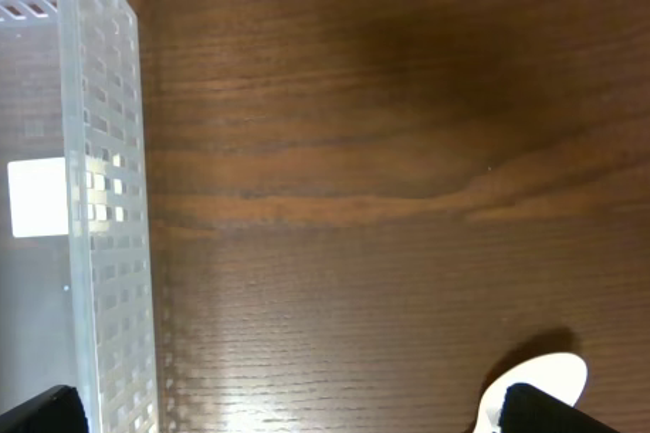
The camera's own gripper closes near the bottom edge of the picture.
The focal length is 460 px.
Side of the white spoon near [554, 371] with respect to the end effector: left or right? Right.
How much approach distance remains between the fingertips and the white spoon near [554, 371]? 12 cm.
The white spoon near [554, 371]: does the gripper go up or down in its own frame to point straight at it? Down.
